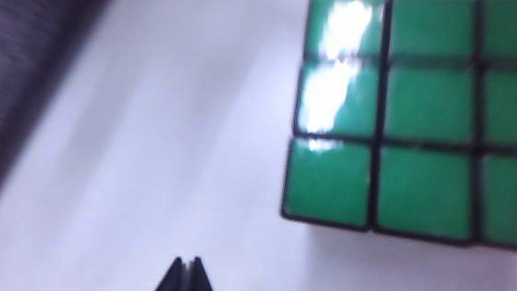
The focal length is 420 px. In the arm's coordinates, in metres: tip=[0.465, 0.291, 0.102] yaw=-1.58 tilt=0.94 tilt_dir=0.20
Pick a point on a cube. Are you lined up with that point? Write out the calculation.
Cube: at (425, 190)
Where the gripper would land, going straight down: (250, 264)
Offset right in the picture: about 0.052 m
Offset up in the picture: about 0.015 m
Picture right, in the arm's axes = (cos(yaw), sin(yaw)) = (cos(-1.58), sin(-1.58)) = (-0.009, -1.000)
Picture up, in the arm's axes = (-sin(yaw), cos(yaw)) = (1.000, -0.009)
Move = offset right * picture right + offset up * picture up = 0.052 * (-0.009, -1.000) + 0.015 * (1.000, -0.009) = (0.015, -0.052) m
New position = tip + move = (0.465, 0.291) + (0.015, -0.052) = (0.480, 0.239) m
Length of the move = sqrt(0.015^2 + (-0.052)^2) = 0.054 m
Lined up (within 0.02 m)? 0.054 >= 0.02, so no
